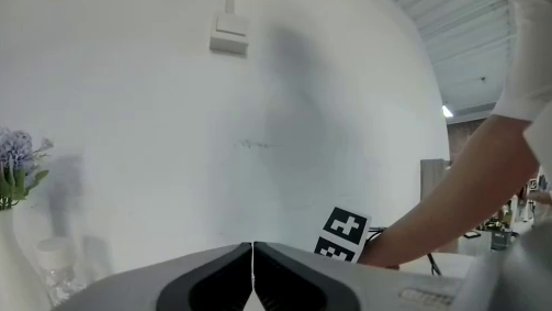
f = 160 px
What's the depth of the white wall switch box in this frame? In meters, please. Roughly 0.310 m.
